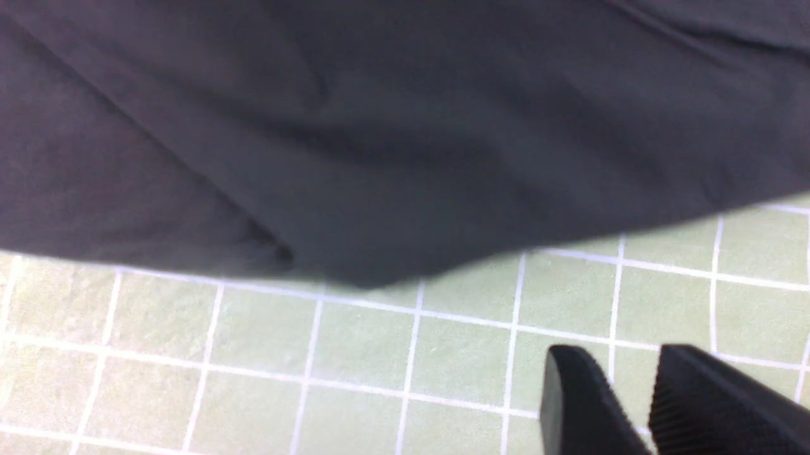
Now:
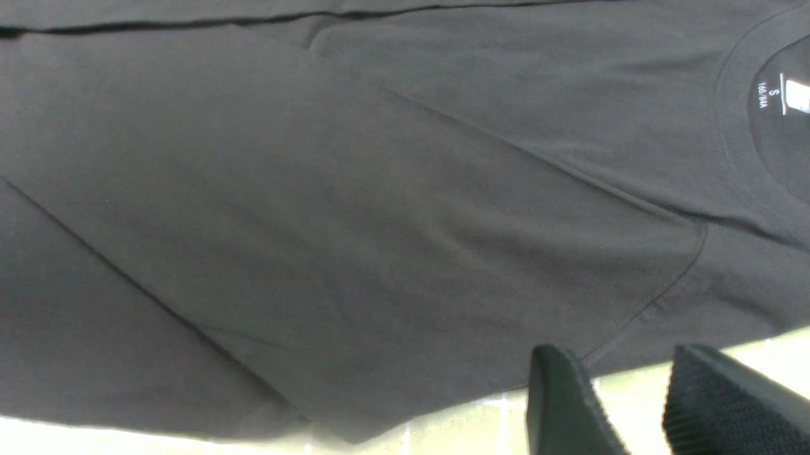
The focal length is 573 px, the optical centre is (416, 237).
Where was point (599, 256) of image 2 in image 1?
[637, 93]
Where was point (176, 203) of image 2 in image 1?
[167, 27]
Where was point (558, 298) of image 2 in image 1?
[589, 138]
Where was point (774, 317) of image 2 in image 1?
out of view
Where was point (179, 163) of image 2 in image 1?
out of view
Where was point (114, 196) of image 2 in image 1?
[98, 18]
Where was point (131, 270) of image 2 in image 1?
[124, 101]
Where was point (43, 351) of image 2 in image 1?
[39, 186]
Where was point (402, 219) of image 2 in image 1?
[419, 48]
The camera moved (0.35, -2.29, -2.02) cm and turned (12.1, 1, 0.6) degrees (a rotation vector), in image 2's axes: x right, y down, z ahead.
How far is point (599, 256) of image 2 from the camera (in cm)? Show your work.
Same point in image 1: (637, 93)
Lens distortion: small
With the camera's turn undone = (637, 93) rotated by (-12.1, -1, -0.6) degrees = (618, 215)
Shift in y = 215 - 256 = -41 px
Pixels from centre = 215 - 237 = -22 px
Depth = (focal length * move down - pixels from centre * move ahead) / shift = (573 * (-2.29) - (-22) * (-2.02)) / (-41) = (-1312.17 - 44.44) / (-41) = -1356.61 / (-41) = 33.1 cm
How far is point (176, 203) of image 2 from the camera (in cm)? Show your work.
Same point in image 1: (167, 27)
Lens distortion: small
With the camera's turn undone = (167, 27) rotated by (-12.1, -1, -0.6) degrees = (167, 158)
Shift in y = 158 - 203 = -45 px
Pixels from centre = 158 - 237 = -79 px
Depth = (focal length * move down - pixels from centre * move ahead) / shift = (573 * (-2.29) - (-79) * (-2.02)) / (-45) = (-1312.17 - 159.58) / (-45) = -1471.75 / (-45) = 32.7 cm
